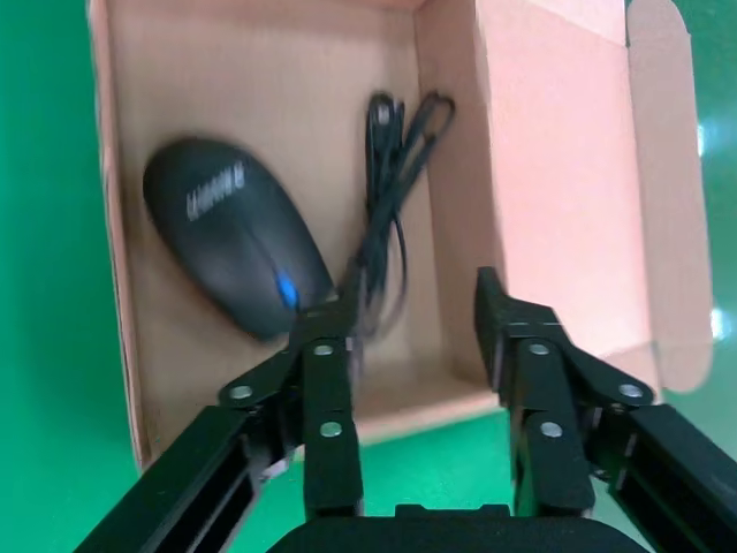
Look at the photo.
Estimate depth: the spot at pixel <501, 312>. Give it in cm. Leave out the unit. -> 13.3
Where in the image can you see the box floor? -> <249, 68>
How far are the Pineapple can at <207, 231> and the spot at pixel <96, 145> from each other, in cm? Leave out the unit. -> Pineapple can not visible
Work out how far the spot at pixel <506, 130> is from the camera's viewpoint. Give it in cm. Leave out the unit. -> 29.8
